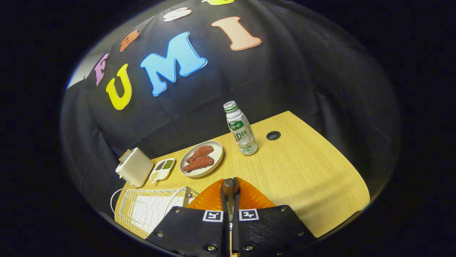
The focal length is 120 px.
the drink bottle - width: 6 centimeters.
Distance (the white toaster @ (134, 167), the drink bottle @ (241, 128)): 58 centimeters.
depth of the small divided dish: 49 centimeters.
